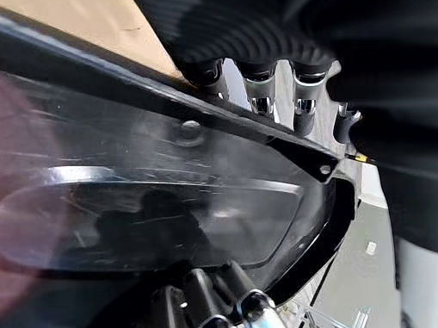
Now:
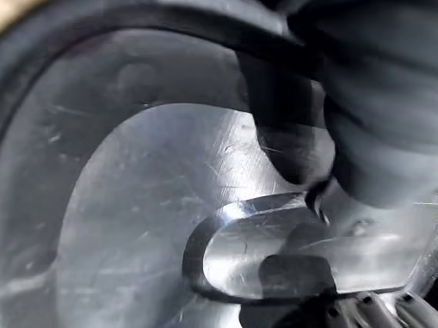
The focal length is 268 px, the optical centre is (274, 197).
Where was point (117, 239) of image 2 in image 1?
out of view
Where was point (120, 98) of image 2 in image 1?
out of view
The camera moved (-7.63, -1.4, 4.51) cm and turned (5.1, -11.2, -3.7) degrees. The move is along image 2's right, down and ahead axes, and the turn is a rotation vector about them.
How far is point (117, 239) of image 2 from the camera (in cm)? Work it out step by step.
Match in image 1: out of view, so can't triangulate
Depth ≈ 7.3 cm
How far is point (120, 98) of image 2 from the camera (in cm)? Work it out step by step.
Match in image 1: out of view, so can't triangulate
Depth ≈ 6.3 cm
